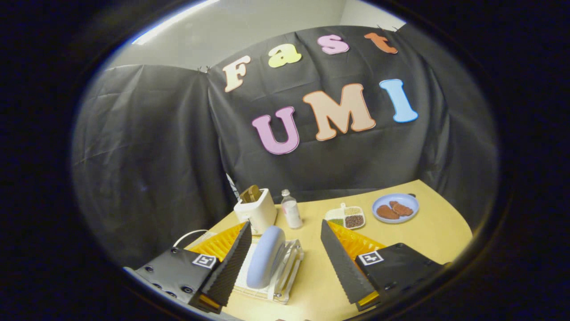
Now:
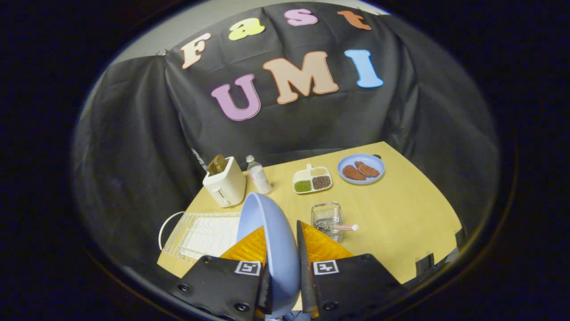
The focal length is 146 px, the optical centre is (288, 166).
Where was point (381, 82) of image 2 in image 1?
[415, 115]
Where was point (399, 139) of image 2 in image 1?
[433, 175]
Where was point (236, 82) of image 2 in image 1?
[276, 114]
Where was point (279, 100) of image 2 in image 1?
[318, 137]
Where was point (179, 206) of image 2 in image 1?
[203, 224]
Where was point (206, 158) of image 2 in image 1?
[240, 187]
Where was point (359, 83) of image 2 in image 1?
[395, 118]
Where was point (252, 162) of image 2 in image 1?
[287, 196]
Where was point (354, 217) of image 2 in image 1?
hidden
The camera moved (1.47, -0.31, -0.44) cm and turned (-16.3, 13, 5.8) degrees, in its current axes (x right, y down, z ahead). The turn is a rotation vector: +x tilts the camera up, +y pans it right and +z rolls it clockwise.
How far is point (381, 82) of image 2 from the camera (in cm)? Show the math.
Same point in image 1: (415, 115)
Lens distortion: too large to triangulate
Depth by eye ≈ 57.3 cm
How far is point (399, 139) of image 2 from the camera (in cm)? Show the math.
Same point in image 1: (433, 175)
Lens distortion: too large to triangulate
Depth by eye ≈ 71.8 cm
